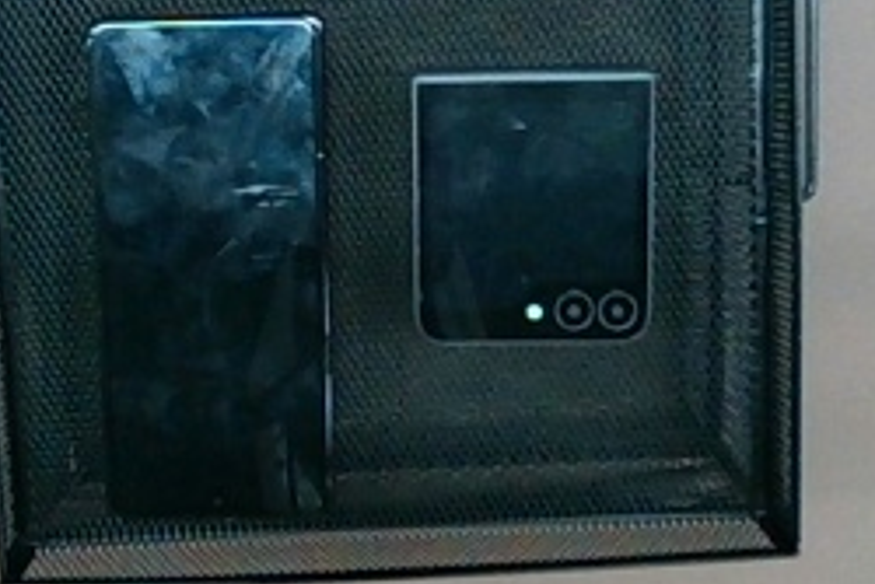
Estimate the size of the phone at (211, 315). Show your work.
True span ≈ 15.9 cm
Edge pixels: (204, 23), (217, 519)
Span in pixels = √((217 − 204)² + (519 − 23)²) = 496 px
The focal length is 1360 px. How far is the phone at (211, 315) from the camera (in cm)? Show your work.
Depth = focal length × true span / span in pixels = 1360 × 15.9 / 496 = 43.6 cm
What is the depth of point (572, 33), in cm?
53.8
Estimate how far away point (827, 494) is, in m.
0.569
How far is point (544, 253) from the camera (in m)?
0.413
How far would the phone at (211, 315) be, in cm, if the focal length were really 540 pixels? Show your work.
Depth = focal length × true span / span in pixels = 540 × 15.9 / 496 = 17.3 cm
